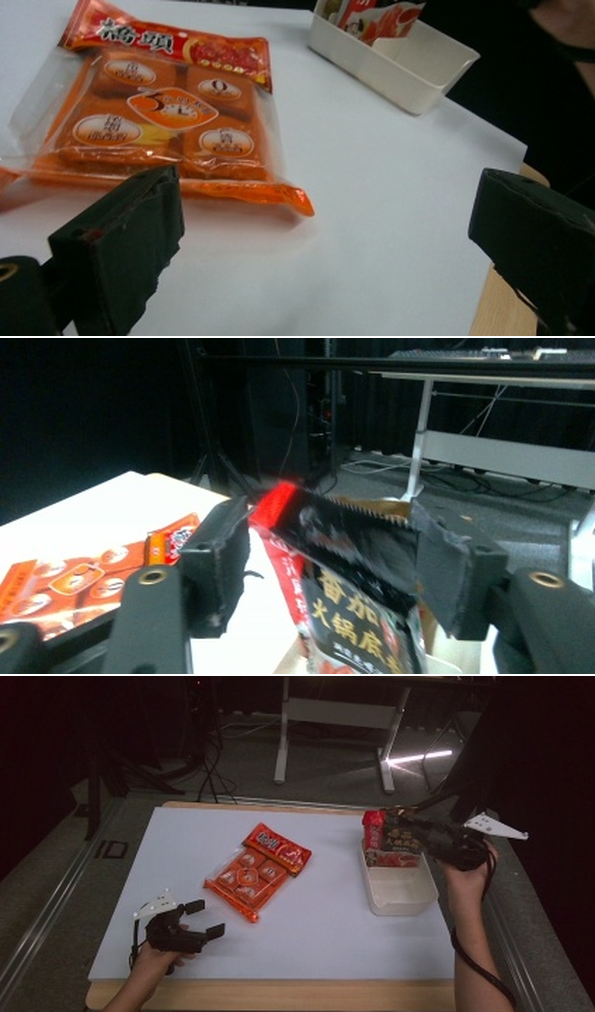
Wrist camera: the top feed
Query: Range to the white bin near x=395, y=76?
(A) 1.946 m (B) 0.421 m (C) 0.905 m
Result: B
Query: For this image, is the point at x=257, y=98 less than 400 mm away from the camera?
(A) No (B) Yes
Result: B
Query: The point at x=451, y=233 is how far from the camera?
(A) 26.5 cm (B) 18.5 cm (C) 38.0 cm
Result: A
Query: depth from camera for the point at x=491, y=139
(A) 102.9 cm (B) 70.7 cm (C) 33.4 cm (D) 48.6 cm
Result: D
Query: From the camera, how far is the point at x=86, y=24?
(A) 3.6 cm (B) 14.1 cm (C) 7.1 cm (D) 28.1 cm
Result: D
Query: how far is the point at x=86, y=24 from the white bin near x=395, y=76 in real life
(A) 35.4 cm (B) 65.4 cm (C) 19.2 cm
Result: A
